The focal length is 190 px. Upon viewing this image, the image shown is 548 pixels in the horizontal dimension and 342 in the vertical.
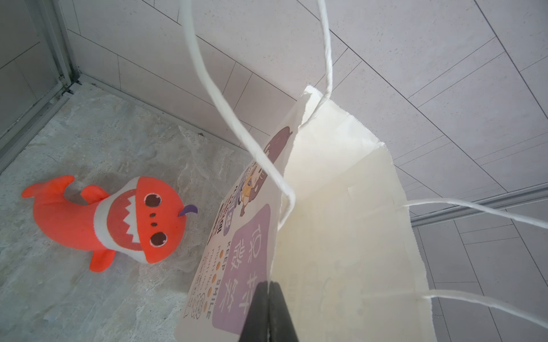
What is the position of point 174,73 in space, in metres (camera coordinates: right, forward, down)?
(-0.196, 0.410, -0.212)

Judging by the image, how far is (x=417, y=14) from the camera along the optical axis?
29.4 cm

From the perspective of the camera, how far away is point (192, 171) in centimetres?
44.5

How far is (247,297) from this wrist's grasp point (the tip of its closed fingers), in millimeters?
10

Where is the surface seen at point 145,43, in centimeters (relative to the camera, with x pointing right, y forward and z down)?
(-23.1, 36.6, -24.3)

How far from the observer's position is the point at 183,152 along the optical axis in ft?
1.481

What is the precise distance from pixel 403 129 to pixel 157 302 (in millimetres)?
633

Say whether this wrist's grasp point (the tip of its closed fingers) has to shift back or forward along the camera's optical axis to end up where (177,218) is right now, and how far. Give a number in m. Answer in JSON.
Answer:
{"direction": "forward", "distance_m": 0.219}

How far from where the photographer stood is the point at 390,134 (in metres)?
0.493

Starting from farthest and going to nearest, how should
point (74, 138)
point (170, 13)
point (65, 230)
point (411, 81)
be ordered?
point (411, 81) → point (74, 138) → point (170, 13) → point (65, 230)

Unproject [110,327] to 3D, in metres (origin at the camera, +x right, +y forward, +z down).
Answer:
(-0.234, 0.287, 0.210)

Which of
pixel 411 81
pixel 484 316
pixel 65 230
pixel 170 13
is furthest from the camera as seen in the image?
pixel 484 316

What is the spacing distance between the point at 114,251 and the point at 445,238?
1.043 metres

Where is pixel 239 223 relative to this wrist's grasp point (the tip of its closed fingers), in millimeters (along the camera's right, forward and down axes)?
(-21, 65, -16)

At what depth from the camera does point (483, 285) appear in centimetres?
62.2

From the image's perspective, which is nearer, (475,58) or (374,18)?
(374,18)

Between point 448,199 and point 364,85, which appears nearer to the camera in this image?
point 364,85

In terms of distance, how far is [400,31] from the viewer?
31.4cm

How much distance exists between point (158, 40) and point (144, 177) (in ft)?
0.807

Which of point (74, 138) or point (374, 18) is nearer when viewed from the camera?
point (374, 18)

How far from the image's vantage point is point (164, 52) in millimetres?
376

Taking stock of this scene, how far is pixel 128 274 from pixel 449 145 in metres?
0.770

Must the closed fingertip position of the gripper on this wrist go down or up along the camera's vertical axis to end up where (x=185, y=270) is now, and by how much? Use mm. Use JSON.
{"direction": "down", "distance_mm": 111}

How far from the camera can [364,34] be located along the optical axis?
1.059 ft

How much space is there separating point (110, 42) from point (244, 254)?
0.477 meters

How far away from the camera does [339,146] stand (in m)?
0.231

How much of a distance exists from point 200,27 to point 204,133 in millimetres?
220
